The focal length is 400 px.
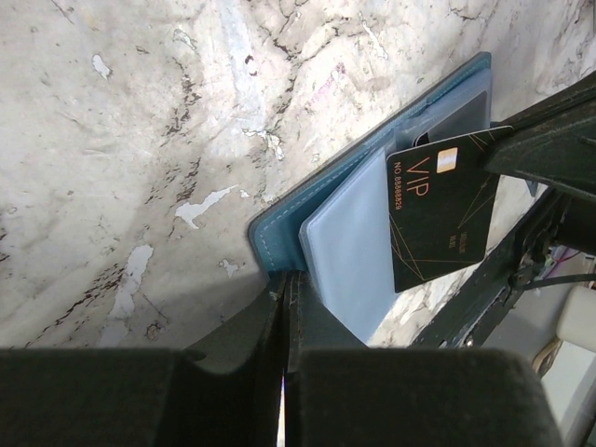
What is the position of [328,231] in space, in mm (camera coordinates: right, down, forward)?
(11, 3, 145)

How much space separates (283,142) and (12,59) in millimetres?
74

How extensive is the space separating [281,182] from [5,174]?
7.7 centimetres

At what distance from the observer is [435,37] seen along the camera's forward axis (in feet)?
0.56

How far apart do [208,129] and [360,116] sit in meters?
0.07

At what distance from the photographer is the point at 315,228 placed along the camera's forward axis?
0.14 meters

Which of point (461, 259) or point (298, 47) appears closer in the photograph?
point (298, 47)

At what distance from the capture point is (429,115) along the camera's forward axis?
170 mm

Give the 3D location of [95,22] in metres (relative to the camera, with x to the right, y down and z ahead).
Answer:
(-0.043, -0.042, 0.086)

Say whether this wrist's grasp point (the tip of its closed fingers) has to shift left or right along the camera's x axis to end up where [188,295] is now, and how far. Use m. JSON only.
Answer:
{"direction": "left", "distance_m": 0.031}

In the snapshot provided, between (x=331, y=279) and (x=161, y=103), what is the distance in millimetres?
89

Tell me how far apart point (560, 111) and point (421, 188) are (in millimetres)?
61

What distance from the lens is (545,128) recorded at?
0.15 metres

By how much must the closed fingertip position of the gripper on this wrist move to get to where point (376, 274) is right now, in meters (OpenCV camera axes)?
(0.040, 0.003, 0.036)

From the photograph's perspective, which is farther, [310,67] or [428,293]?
[428,293]

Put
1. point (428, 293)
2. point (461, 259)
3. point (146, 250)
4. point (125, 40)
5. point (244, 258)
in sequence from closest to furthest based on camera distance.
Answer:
1. point (125, 40)
2. point (146, 250)
3. point (244, 258)
4. point (461, 259)
5. point (428, 293)

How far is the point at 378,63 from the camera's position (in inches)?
5.94

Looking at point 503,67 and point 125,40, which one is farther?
point 503,67

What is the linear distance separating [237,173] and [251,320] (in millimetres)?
49

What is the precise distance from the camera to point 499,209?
0.30 metres

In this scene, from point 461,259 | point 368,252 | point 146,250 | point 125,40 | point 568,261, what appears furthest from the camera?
point 568,261

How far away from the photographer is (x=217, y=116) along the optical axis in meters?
0.11

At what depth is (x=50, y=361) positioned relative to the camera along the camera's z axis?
0.110ft

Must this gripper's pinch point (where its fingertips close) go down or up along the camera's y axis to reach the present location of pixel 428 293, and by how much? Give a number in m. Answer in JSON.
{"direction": "down", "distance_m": 0.026}

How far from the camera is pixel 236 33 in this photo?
10.8cm

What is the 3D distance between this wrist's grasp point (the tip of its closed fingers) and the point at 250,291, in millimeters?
14

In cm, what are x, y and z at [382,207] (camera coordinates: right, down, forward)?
(3.6, -0.7, 17.1)
